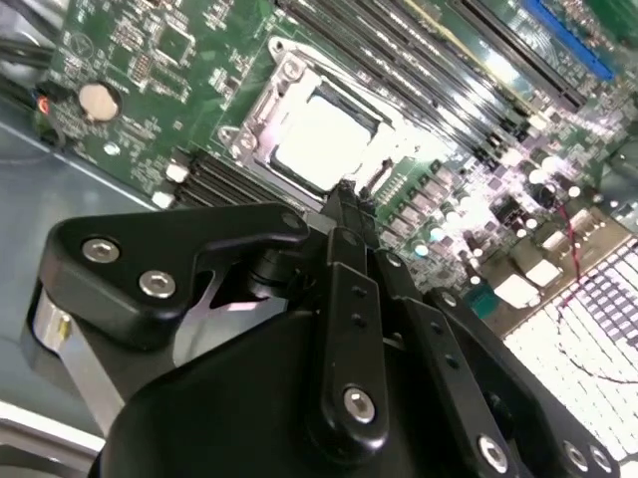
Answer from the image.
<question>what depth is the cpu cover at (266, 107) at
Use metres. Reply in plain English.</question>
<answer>0.211 meters from the camera.</answer>
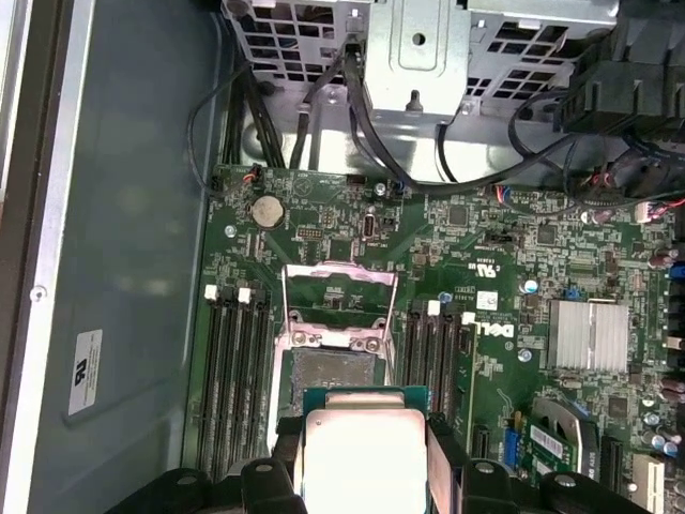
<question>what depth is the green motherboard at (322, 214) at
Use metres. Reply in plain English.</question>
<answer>0.277 meters from the camera.</answer>
